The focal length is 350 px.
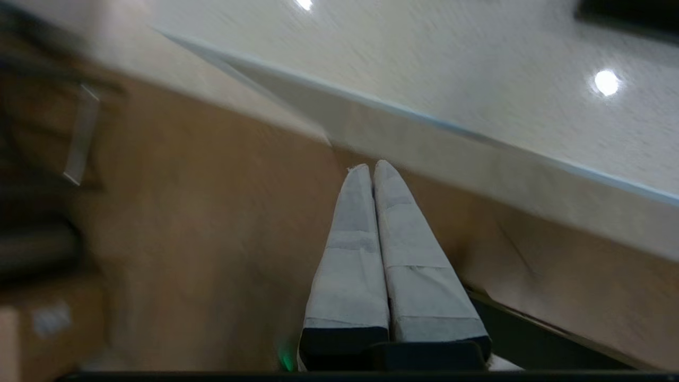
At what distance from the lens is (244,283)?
116.2 cm

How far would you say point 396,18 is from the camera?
0.936ft

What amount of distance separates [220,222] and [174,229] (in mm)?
164

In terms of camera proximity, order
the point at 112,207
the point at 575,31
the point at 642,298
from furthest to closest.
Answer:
1. the point at 112,207
2. the point at 642,298
3. the point at 575,31

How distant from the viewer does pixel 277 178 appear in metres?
1.17

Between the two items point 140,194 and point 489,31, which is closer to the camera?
point 489,31

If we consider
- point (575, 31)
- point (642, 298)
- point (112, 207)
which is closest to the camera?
point (575, 31)

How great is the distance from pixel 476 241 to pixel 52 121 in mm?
1634

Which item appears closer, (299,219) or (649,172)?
(649,172)

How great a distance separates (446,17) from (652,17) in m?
0.14

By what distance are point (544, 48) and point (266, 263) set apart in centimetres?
102.0

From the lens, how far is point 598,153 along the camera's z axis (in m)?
0.28

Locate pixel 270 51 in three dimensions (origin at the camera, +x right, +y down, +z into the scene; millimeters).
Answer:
(-63, -130, 303)

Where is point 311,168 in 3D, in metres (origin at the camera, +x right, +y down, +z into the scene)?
(-0.103, -0.104, 1.171)

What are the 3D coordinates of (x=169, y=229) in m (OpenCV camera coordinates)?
(-0.571, 0.101, 1.142)

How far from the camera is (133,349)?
131.3cm

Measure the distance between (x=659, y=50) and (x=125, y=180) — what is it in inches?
51.27

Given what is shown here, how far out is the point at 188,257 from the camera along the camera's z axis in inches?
45.13

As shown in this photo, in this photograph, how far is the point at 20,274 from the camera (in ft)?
3.46

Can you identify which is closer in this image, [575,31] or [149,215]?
[575,31]

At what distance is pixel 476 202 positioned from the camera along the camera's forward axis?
1038 mm

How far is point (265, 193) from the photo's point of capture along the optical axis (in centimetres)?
115.6

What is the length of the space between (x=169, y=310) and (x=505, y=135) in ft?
4.19
